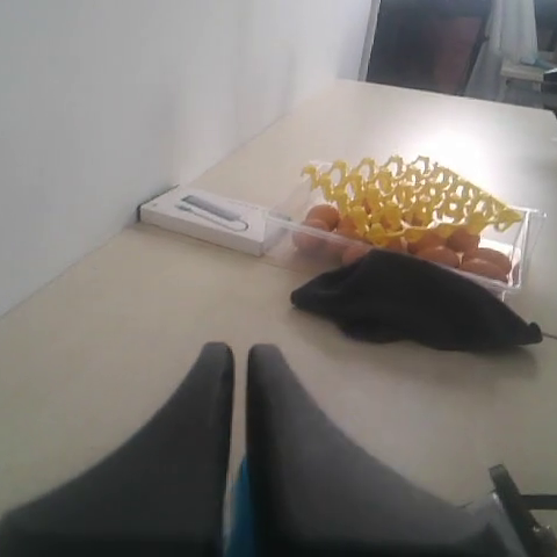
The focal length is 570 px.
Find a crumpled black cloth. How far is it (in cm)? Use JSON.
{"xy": [409, 304], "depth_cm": 65.8}
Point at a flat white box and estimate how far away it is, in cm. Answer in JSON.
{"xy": [207, 216], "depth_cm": 79.8}
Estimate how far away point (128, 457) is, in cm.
7.2
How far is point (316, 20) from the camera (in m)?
1.429
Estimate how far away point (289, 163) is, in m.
1.130
